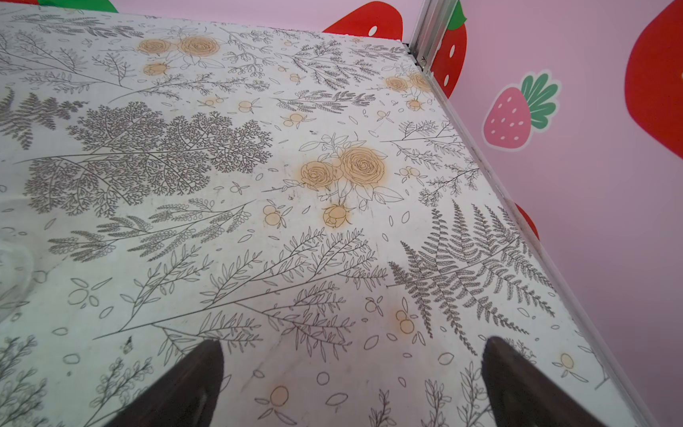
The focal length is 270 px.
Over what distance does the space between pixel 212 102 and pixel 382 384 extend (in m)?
0.247

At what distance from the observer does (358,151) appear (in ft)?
0.791

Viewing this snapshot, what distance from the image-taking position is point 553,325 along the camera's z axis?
182 mm

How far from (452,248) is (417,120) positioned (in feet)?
0.473

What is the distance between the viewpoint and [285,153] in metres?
0.225

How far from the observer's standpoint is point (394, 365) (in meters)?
0.153

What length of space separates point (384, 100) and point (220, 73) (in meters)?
0.172

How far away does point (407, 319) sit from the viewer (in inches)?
6.63

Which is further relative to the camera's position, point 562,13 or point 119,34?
point 119,34

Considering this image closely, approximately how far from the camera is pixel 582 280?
0.756 feet

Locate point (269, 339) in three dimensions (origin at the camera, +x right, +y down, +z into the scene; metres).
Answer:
(-0.039, 0.064, 0.150)

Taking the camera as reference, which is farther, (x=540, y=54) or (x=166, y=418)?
(x=540, y=54)

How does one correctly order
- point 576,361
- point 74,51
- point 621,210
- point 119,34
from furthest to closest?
point 119,34 > point 74,51 > point 621,210 > point 576,361

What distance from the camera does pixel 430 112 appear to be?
11.63 inches

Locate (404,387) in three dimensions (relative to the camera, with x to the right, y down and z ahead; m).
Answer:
(0.035, 0.089, 0.148)

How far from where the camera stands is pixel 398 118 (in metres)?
0.279

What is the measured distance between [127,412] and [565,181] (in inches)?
12.58

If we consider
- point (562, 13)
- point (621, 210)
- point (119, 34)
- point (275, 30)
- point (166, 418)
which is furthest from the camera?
point (275, 30)

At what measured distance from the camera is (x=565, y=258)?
24.3 centimetres

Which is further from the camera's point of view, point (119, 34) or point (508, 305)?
point (119, 34)

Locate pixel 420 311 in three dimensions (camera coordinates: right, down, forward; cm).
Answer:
(5.1, 5.9, 17.2)

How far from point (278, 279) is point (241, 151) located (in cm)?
10.8

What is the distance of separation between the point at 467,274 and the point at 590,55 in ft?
0.669
